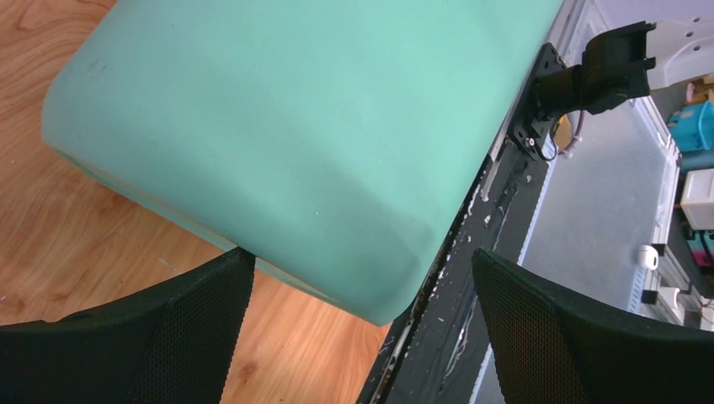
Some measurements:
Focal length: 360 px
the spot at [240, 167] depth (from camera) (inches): 5.1
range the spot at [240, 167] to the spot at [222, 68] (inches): 1.4
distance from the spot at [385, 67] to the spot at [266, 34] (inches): 2.0
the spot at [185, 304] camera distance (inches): 3.6
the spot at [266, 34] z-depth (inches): 5.3
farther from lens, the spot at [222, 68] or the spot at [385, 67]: spot at [385, 67]
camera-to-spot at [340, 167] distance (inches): 5.7
